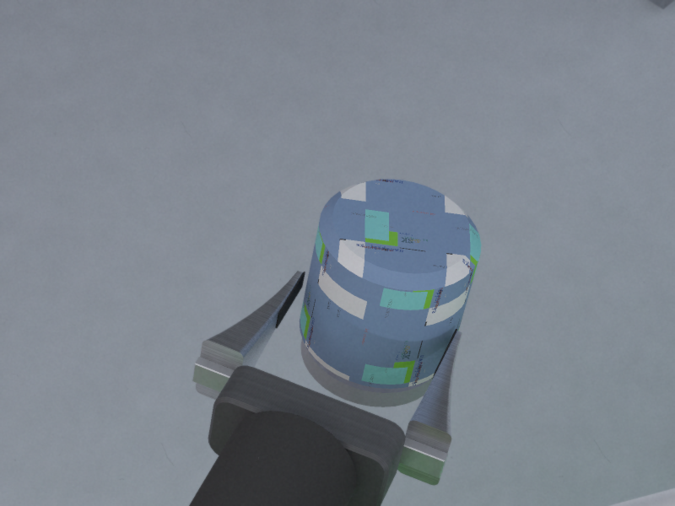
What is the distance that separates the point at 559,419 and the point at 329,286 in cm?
123.3

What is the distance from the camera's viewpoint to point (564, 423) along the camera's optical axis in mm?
2082

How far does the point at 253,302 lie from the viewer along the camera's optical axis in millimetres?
2190

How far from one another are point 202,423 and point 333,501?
4.238 ft

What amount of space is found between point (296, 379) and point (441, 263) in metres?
1.249

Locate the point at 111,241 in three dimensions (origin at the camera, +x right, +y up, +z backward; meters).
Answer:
(-0.288, 0.015, -2.249)

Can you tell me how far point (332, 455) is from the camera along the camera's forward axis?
2.654 ft

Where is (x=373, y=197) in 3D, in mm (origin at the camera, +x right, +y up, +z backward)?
(19, 29, -914)

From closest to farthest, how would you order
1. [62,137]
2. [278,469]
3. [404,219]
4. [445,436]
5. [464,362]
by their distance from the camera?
[278,469] < [445,436] < [404,219] < [464,362] < [62,137]

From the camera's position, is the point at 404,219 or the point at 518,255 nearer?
the point at 404,219

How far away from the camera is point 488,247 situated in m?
2.244

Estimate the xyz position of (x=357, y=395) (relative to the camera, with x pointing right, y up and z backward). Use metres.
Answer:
(0.010, -0.075, -0.931)

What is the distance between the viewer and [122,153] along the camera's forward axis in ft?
7.680

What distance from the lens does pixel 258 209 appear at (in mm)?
2282

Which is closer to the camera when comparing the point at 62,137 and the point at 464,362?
the point at 464,362

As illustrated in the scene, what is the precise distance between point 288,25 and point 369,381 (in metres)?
1.619

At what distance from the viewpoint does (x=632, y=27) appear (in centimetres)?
248.7

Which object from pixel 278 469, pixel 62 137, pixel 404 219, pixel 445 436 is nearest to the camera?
pixel 278 469

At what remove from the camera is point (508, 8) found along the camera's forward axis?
8.232 feet

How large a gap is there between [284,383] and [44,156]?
1.549 metres

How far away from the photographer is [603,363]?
213.4 cm

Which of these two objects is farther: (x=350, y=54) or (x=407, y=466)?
(x=350, y=54)

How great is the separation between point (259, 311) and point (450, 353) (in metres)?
0.099
